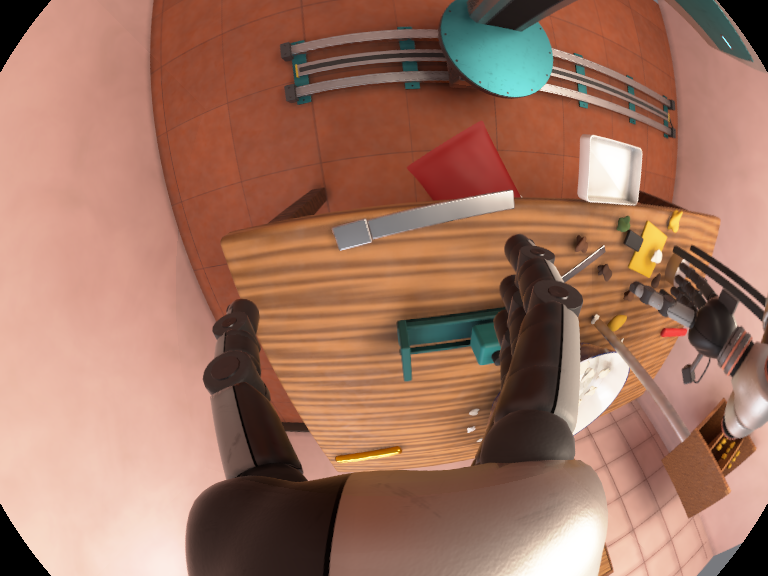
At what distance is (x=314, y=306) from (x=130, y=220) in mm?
1030

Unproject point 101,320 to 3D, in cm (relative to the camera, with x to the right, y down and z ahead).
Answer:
(-104.5, 12.0, 57.4)

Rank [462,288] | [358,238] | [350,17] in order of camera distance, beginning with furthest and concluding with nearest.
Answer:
1. [350,17]
2. [462,288]
3. [358,238]

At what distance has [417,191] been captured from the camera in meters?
1.072

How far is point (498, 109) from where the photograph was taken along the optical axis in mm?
882

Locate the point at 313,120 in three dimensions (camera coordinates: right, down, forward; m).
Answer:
(-0.285, -0.678, 0.900)

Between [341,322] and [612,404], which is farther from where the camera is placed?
[612,404]

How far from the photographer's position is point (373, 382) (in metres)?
0.628

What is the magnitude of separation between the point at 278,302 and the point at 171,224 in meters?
1.076

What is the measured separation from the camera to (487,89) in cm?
65.3

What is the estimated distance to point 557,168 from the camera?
1.003m

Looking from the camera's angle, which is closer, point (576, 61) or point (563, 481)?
point (563, 481)

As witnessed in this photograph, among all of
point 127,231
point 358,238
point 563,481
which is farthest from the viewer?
point 127,231

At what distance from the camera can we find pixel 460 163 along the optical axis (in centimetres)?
98.9

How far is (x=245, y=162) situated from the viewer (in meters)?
0.961

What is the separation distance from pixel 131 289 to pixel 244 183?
0.690m

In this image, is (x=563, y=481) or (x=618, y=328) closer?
(x=563, y=481)

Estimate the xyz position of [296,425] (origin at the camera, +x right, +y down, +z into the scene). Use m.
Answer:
(-0.714, 1.122, 1.886)

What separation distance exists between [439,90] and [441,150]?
10.41 inches

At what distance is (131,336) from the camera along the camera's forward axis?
722 millimetres

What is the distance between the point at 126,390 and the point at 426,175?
5.004ft

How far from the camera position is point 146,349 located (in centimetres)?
79.8

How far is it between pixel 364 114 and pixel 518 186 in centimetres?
75.1
